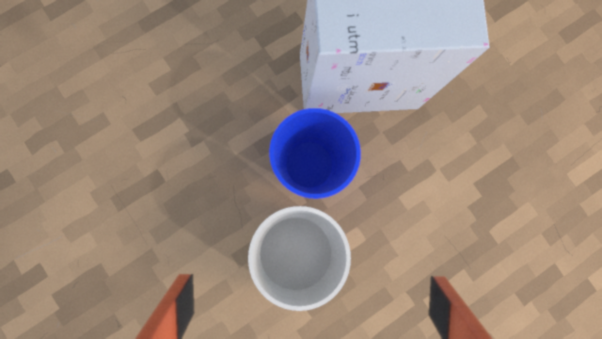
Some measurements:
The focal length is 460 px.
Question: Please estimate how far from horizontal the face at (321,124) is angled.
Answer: 80 deg

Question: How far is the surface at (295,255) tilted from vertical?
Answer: 90 deg

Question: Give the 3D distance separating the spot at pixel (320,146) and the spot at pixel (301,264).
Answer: 7.8 cm

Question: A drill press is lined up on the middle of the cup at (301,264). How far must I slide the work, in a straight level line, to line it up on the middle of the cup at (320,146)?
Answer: 5.8 cm

